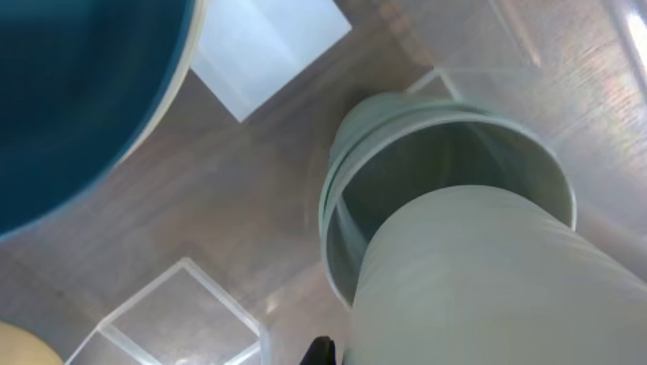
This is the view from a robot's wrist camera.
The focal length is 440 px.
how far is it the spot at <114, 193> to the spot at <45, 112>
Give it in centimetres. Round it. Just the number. 7
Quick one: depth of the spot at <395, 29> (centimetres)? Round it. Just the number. 21
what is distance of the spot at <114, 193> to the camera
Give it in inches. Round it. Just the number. 9
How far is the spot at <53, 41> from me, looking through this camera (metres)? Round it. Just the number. 0.18
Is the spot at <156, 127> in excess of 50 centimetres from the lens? Nope.
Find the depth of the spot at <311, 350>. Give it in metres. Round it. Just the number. 0.08
